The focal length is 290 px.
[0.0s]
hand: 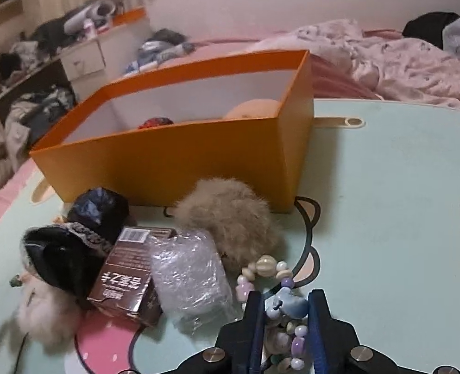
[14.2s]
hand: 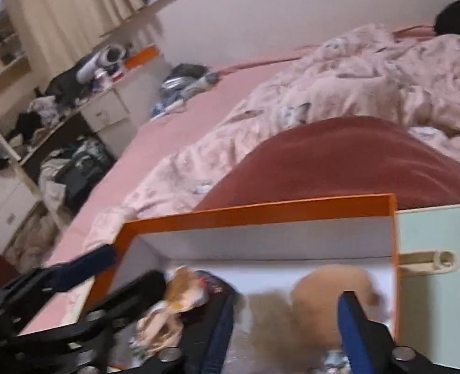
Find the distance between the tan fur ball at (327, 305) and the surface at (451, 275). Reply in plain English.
A straight line from the tan fur ball at (327, 305) to the surface at (451, 275) would be 9.7 cm long.

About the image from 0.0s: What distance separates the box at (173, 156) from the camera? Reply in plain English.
The box at (173, 156) sits 18.3 cm from the camera.

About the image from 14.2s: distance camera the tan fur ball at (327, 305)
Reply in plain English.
The z-distance from the camera to the tan fur ball at (327, 305) is 15.7 cm.

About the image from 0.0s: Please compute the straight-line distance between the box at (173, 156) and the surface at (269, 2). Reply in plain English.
The actual distance between the box at (173, 156) and the surface at (269, 2) is close to 139.6 cm.

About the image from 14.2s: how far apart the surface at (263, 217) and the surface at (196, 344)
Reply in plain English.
Taking depth into account, the surface at (263, 217) and the surface at (196, 344) are 13.4 cm apart.

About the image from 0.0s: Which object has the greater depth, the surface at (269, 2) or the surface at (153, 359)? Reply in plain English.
Between the surface at (269, 2) and the surface at (153, 359), the more distant from the lens is the surface at (269, 2).

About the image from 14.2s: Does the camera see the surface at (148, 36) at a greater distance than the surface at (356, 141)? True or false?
true

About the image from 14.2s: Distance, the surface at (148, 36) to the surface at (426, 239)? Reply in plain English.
The direct distance between the surface at (148, 36) and the surface at (426, 239) works out to 167.2 cm.

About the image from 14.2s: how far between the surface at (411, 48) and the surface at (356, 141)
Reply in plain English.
The vector from the surface at (411, 48) to the surface at (356, 141) has a length of 74.9 cm.

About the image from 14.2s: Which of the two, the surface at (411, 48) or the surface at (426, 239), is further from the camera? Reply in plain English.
Of the surface at (411, 48) and the surface at (426, 239), the one sitting further away is the surface at (411, 48).

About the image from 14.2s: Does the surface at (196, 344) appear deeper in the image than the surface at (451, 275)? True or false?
false

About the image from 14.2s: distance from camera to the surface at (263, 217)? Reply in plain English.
The estimated depth of the surface at (263, 217) from the camera is 20.3 cm.

